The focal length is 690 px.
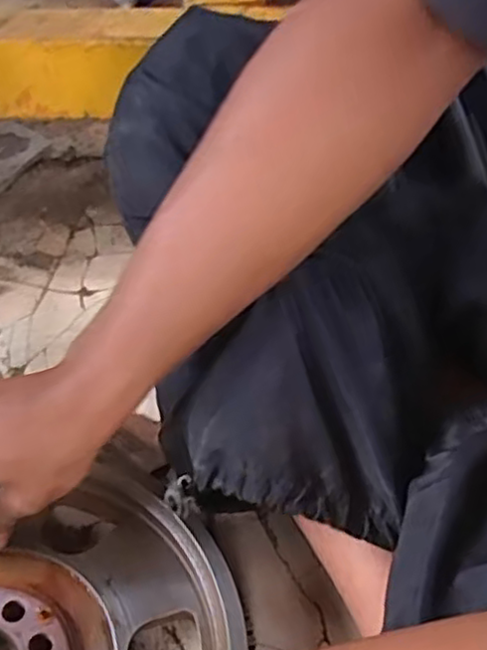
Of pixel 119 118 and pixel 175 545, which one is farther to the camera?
pixel 119 118

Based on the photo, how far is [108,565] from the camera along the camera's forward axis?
0.417 meters

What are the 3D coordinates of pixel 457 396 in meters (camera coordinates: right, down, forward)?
(0.124, 0.046, 0.426)

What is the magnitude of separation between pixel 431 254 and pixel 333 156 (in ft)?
0.301

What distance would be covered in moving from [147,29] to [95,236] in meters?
0.186

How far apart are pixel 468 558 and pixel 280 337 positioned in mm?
154

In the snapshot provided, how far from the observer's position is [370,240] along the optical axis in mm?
410

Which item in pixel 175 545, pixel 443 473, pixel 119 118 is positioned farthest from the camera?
pixel 119 118

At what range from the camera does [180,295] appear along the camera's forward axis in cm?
36.6

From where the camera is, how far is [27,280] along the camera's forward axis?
67.4 centimetres

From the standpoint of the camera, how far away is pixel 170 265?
362 mm

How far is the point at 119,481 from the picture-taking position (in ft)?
1.460

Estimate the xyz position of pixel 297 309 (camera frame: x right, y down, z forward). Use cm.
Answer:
(2.8, -0.5, 40.4)

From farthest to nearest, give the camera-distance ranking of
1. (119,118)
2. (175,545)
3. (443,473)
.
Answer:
(119,118), (175,545), (443,473)

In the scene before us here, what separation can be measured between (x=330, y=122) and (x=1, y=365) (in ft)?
1.201

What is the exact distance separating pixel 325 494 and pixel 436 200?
16.7cm

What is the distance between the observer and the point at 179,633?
0.408 metres

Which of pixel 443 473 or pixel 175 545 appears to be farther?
pixel 175 545

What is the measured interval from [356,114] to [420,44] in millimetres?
36

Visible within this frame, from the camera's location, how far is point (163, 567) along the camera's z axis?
1.366 ft

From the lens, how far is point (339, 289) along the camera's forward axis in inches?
15.96

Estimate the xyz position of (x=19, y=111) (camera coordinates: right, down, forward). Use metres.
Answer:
(-0.220, -0.199, 0.699)
